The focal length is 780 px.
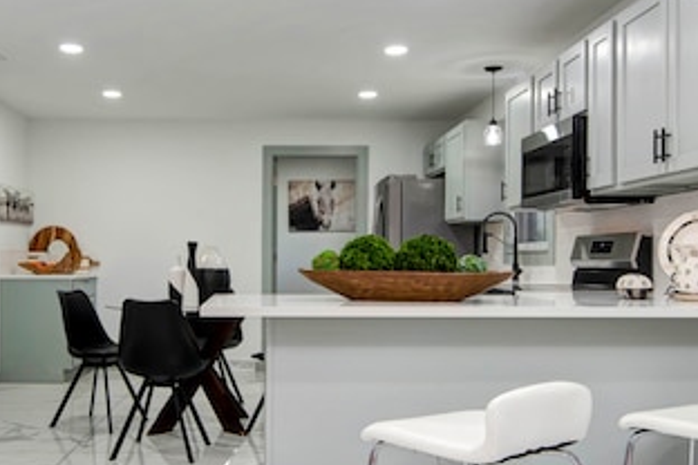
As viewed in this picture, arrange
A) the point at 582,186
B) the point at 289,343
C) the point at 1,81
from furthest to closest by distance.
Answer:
the point at 1,81, the point at 582,186, the point at 289,343

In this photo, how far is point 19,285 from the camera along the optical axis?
626 cm

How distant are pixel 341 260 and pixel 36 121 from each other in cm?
557

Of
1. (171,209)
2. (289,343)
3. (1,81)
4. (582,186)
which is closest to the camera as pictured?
(289,343)

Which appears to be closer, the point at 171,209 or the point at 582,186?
the point at 582,186

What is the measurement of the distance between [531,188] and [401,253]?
1961 mm

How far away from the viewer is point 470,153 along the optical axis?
217 inches

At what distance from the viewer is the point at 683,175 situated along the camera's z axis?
285 cm

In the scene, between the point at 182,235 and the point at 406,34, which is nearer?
the point at 406,34

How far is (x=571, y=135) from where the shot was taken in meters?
3.67

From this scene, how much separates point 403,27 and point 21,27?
214 centimetres

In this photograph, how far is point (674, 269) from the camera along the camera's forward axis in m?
2.75

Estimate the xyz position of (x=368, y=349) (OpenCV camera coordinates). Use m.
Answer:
(0.06, 0.36, 2.38)

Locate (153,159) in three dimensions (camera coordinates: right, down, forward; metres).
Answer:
(-1.82, -0.67, 7.20)

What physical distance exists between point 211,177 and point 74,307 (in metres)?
2.78

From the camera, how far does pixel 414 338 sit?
2.39 m

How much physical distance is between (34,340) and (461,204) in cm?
359

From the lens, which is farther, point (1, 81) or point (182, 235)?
point (182, 235)

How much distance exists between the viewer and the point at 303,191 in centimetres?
753

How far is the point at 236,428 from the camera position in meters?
4.50

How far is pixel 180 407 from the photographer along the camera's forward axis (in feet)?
13.9

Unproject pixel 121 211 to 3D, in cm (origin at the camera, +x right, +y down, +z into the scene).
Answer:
(-211, -19, 715)

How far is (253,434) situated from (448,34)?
258 centimetres
